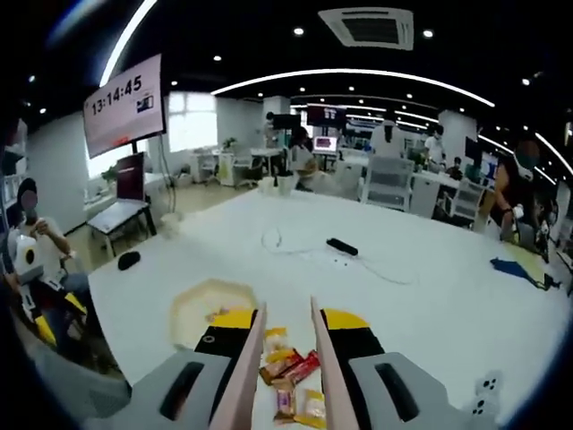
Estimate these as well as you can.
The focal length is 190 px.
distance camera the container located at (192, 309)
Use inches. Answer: 14.2
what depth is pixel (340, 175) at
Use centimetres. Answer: 257.7
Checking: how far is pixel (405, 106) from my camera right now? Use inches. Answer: 173.3
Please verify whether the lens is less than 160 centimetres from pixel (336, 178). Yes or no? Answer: No.
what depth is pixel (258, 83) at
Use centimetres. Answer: 448.8
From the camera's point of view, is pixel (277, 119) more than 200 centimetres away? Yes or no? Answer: Yes.
